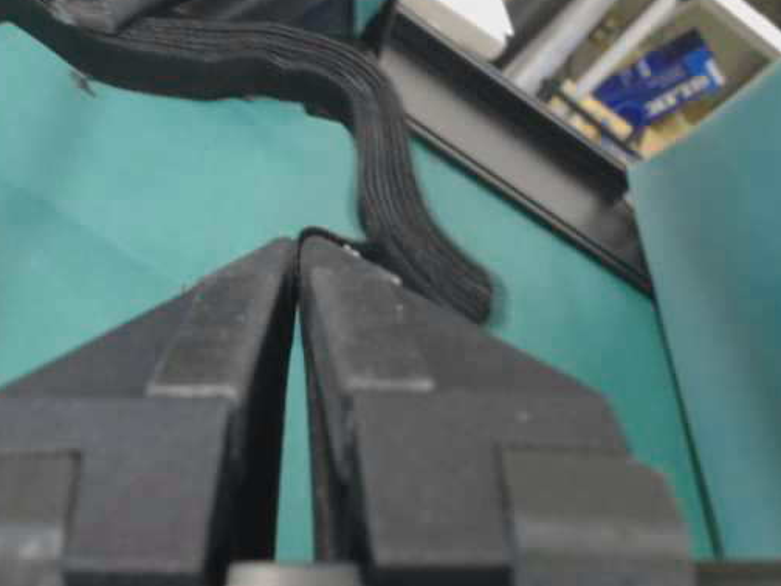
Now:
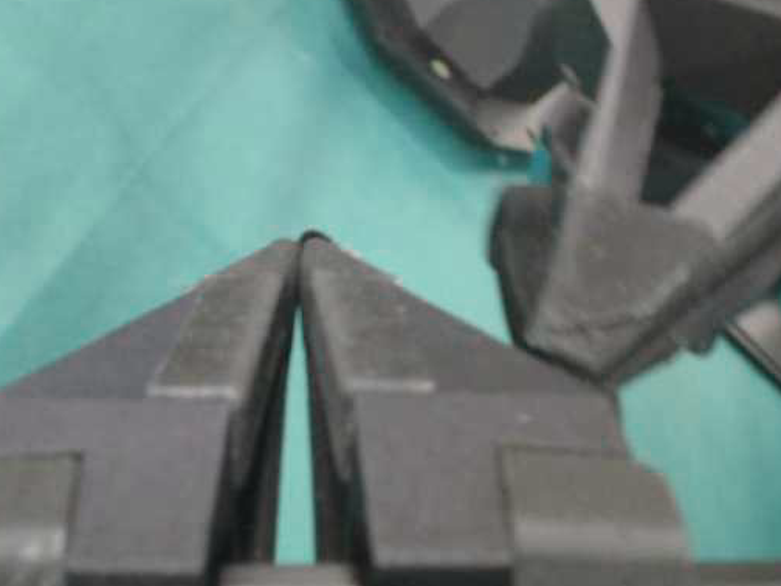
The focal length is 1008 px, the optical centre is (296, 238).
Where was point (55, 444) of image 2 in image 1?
on the gripper
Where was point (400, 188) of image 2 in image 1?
[190, 118]
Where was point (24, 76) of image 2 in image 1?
out of view
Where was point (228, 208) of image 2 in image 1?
[12, 149]
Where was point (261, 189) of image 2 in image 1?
[44, 130]
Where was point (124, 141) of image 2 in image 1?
out of view
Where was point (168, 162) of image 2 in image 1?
out of view
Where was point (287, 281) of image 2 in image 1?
on the gripper
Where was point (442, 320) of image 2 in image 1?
on the gripper
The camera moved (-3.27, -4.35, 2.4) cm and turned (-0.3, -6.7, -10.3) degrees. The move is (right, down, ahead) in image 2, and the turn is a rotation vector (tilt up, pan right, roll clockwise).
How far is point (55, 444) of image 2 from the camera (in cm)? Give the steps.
In image 1: it moves with the camera, so can't triangulate
Depth ~ 8.0 cm
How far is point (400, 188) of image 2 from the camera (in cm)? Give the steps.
In image 1: (190, 118)
Lens distortion: small
Corrected for the turn = (190, 118) rotated by (0.3, 6.7, 10.3) degrees = (331, 107)
Disparity in y = 107 - 188 = -81 px
Pixels from centre = 107 - 238 = -131 px
Depth = (focal length * move down - pixels from centre * move ahead) / disparity = (1008 * (-4.35) - (-131) * 2.4) / (-81) = (-4384.8 - (-314.4)) / (-81) = -4070.4 / (-81) = 50.3 cm
